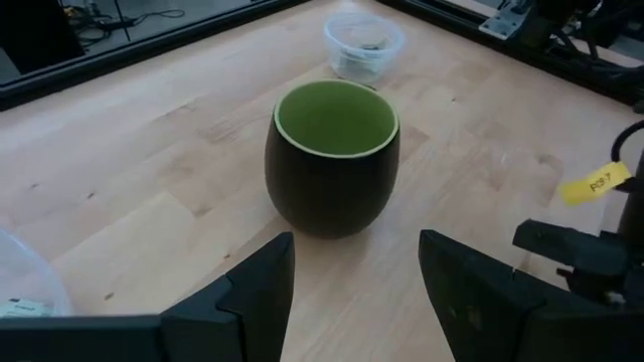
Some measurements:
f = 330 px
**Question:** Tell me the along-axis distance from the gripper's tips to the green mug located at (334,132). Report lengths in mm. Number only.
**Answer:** 169

